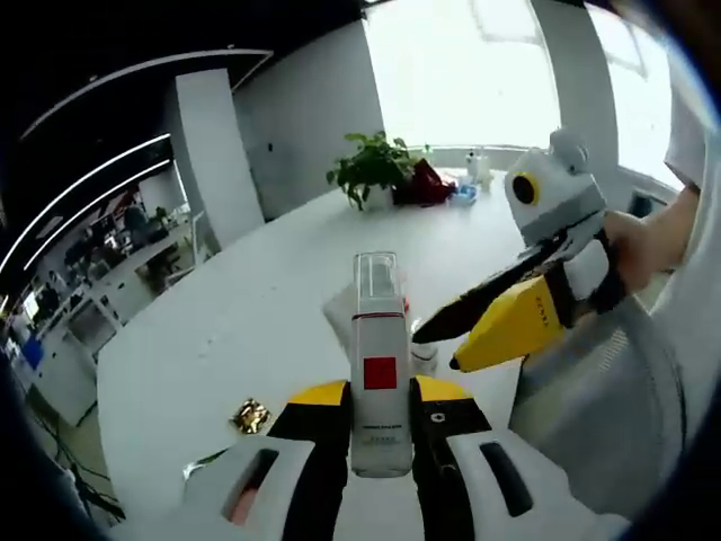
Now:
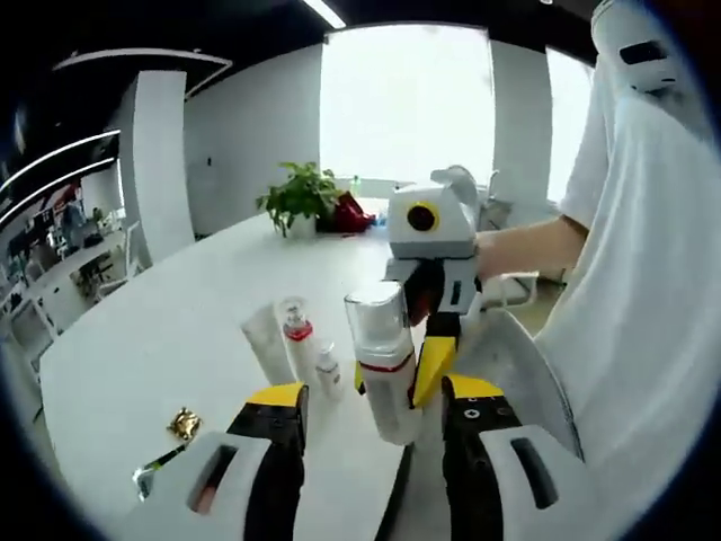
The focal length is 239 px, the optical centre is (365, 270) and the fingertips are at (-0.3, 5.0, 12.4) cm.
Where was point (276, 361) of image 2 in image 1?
[354, 348]
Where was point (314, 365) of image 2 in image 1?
[409, 351]
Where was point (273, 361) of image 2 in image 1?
[353, 347]
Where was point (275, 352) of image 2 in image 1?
[353, 338]
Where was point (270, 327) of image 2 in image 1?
[351, 309]
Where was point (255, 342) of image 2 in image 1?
[336, 324]
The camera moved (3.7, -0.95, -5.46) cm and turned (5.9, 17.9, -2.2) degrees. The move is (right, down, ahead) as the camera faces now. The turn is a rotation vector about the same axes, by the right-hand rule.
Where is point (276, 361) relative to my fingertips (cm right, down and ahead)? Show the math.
Match in image 1: (354, 348)
Lens distortion: too large to triangulate
Depth: about 29.5 cm
Right of the camera: about -12.2 cm
Down from the camera: about 12.5 cm
Offset = (right, down, depth) - fingertips = (-12.2, 12.5, 29.5) - (-0.3, 5.0, 12.4) = (-11.9, 7.5, 17.1) cm
If I closed now, would that point be between the fingertips? no
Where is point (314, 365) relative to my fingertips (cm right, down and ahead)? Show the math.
Match in image 1: (409, 351)
Lens distortion: too large to triangulate
Depth: about 35.0 cm
Right of the camera: about -8.0 cm
Down from the camera: about 15.0 cm
Offset = (right, down, depth) - fingertips = (-8.0, 15.0, 35.0) - (-0.3, 5.0, 12.4) = (-7.7, 10.0, 22.6) cm
If I closed now, would that point be between the fingertips? no
